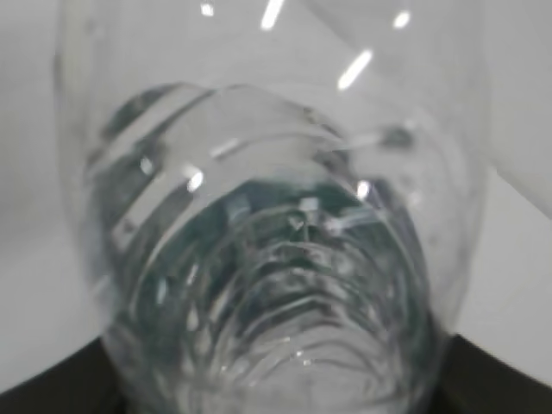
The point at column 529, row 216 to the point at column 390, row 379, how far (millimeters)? About 480 millimeters, straight-line.
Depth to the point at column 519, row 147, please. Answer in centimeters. Looks like 46.5 centimeters.
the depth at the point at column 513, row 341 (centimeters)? 35.9 centimeters.
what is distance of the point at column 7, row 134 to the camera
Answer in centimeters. Its depth is about 24.9 centimeters.
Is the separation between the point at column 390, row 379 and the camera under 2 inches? nope
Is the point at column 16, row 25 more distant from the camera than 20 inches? nope
